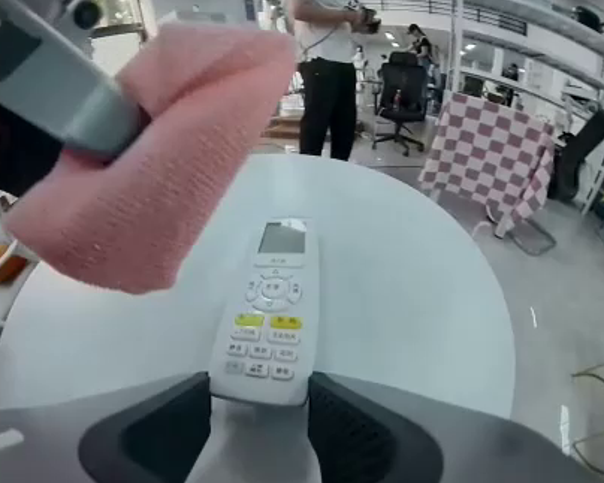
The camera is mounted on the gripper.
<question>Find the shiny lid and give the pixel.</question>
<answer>Shiny lid not visible</answer>
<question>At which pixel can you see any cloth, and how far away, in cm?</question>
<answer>column 160, row 172, 7.7cm</answer>
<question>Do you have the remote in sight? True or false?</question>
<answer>True</answer>
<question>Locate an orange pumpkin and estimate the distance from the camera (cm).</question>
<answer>No orange pumpkin in this image</answer>
